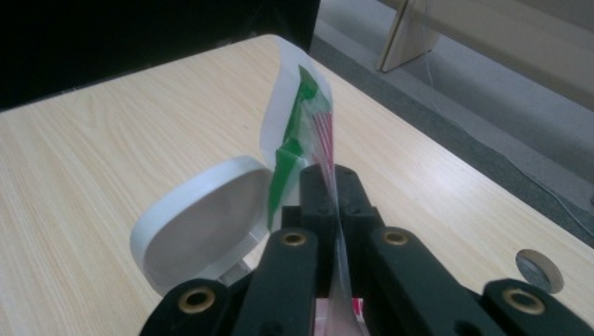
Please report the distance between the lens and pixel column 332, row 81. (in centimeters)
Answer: 50.1 centimeters
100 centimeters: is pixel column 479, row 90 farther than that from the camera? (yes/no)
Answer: yes
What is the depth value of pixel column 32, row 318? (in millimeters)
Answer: 239 millimeters
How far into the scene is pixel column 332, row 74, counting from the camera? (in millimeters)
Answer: 513 millimeters
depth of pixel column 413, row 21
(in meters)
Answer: 1.574 meters
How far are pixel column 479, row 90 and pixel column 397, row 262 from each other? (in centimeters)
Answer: 210.9 centimeters
